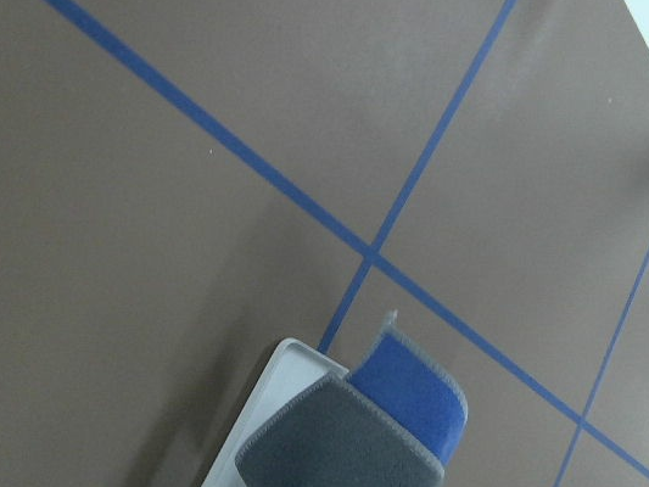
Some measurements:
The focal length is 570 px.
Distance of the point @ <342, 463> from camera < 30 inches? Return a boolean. True
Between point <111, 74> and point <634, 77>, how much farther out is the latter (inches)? 12.6 inches
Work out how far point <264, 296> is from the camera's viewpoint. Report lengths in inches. 15.7 inches
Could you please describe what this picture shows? A grey-brown surface marked with crossing blue lines is seen from above, with a white object carrying dark grey and blue pieces at the bottom edge.
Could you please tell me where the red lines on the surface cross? The lines are blue, not red; they cross near the middle and at the lower right.
